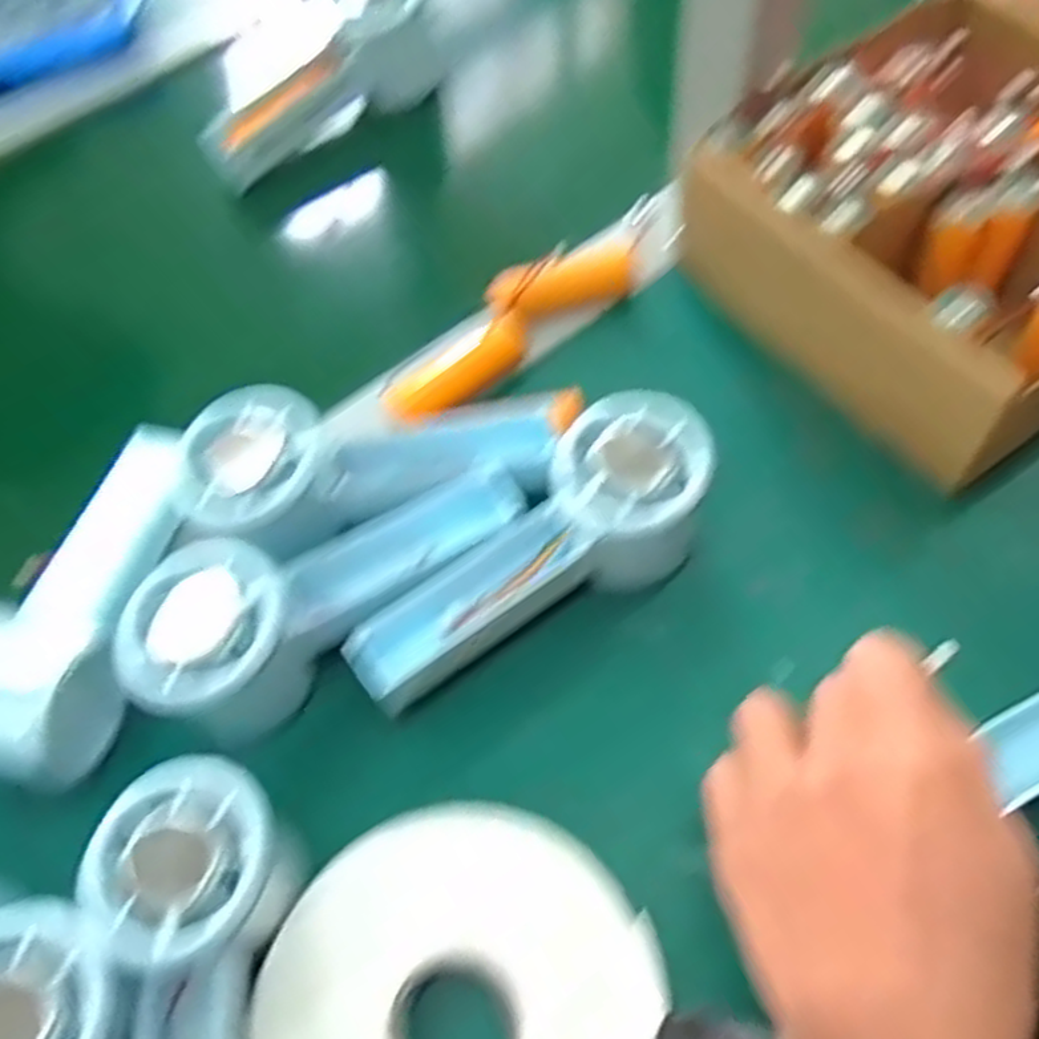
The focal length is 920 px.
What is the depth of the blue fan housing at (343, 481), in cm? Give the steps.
Endpoints: (181, 471), (545, 479)
Real size ~ 15.0 cm
Size in pixels = sqrt((545 - 181)**2 + (479 - 471)**2) = 364 px
Distance = focal length * real size / size in pixels = 920 * 15.0 / 364 = 37.9 cm
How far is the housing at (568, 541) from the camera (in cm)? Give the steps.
Endpoints: (384, 713), (700, 414)
Real size ~ 16.7 cm
Size in pixels = sqrt((700 - 384)**2 + (713 - 414)**2) = 435 px
Distance = focal length * real size / size in pixels = 920 * 16.7 / 435 = 35.3 cm
